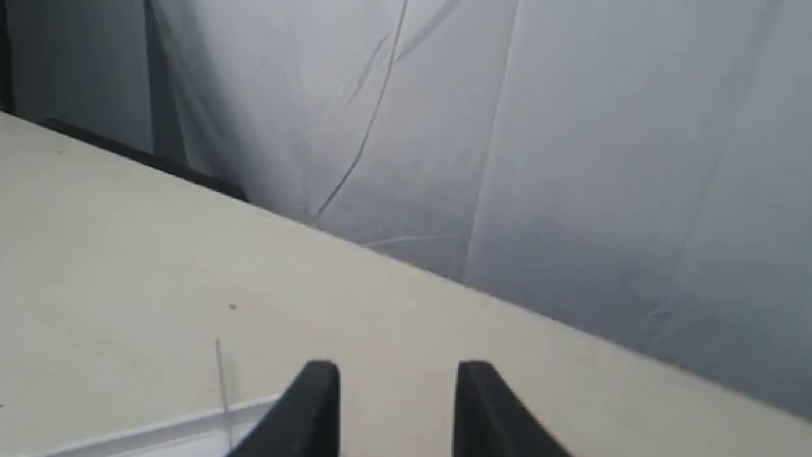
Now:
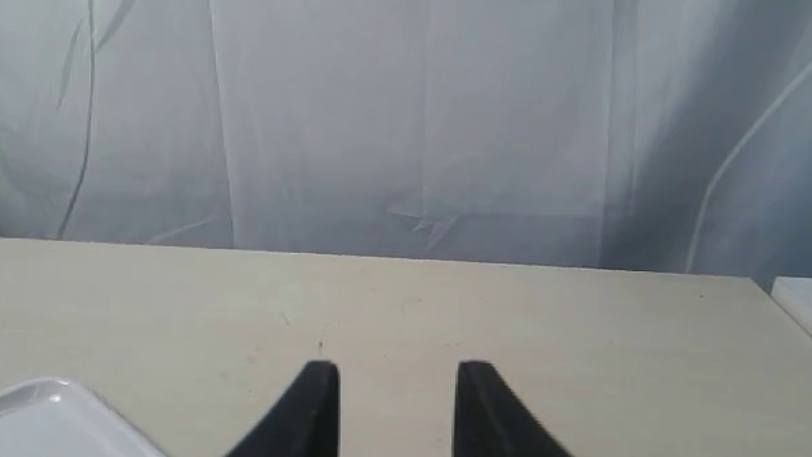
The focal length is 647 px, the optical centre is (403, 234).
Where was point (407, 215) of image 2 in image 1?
[647, 296]
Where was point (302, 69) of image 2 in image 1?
[583, 128]
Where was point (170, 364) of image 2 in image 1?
[393, 409]
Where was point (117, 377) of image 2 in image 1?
[348, 407]
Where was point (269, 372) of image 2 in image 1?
hidden
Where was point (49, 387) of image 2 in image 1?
hidden
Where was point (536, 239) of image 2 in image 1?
[789, 367]
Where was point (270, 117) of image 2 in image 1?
[535, 165]
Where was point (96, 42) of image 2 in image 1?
[397, 57]
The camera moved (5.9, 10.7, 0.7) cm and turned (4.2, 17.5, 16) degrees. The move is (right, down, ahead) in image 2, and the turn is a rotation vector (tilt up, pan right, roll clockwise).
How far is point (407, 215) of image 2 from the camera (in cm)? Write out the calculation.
Same point in image 1: (647, 296)
Lens distortion: small
Corrected for the turn = (647, 296) rotated by (-4.2, -17.5, -16) degrees = (455, 299)
Disparity in y = 299 - 215 = 84 px
Pixels from centre = 299 - 234 = 65 px
Depth = (focal length × move down - pixels from centre × move ahead) / disparity = (647 × 10.7 - 65 × 0.7) / 84 = (6922.9 - 45.5) / 84 = 6877.4 / 84 = 81.9 cm
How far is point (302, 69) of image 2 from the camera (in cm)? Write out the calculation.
Same point in image 1: (583, 128)
Lens distortion: small
Corrected for the turn = (583, 128) rotated by (-4.2, -17.5, -16) degrees = (355, 162)
Disparity in y = 162 - 69 = 93 px
Pixels from centre = 162 - 234 = -72 px
Depth = (focal length × move down - pixels from centre × move ahead) / disparity = (647 × 10.7 - (-72) × 0.7) / 93 = (6922.9 - (-50.4)) / 93 = 6973.3 / 93 = 75.0 cm
